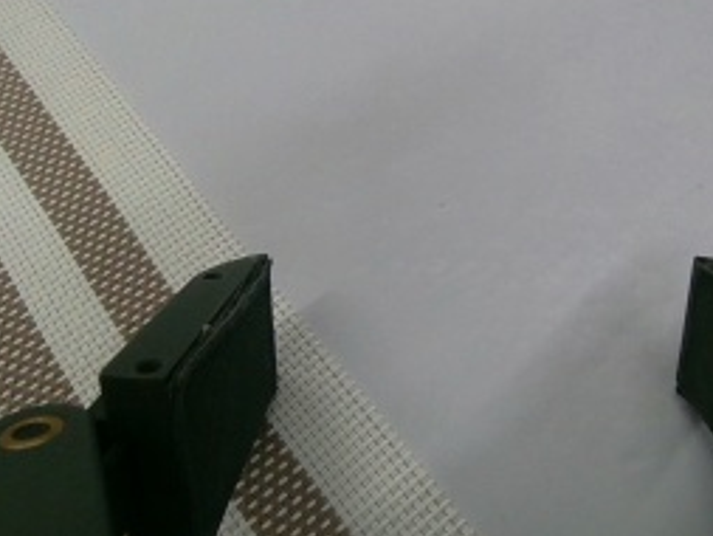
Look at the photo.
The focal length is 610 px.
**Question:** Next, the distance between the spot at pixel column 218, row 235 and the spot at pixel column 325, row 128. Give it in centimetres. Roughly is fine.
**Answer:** roughly 3 centimetres

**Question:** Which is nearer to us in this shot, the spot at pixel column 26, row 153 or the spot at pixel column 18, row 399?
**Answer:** the spot at pixel column 18, row 399

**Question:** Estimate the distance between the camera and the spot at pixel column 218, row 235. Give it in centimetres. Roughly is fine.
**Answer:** roughly 12 centimetres

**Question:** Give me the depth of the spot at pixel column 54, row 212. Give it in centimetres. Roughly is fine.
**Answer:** roughly 13 centimetres

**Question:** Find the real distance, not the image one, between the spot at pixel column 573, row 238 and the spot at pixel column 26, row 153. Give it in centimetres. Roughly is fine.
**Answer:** roughly 11 centimetres

